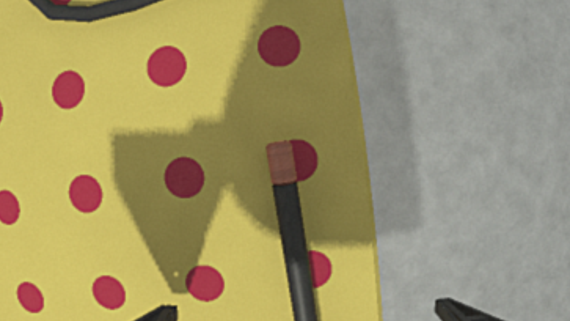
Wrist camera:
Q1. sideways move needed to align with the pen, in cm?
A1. 0.4 cm left.

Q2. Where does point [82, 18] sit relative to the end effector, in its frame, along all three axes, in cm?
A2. It needs 7.5 cm left, 9.7 cm up and 0.8 cm forward.

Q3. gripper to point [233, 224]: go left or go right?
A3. That's left.

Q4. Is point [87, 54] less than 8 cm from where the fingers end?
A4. No.

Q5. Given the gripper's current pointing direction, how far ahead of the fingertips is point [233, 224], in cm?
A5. Point [233, 224] is 0.9 cm ahead.

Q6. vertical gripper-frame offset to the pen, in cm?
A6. Nudge it 1.4 cm up.

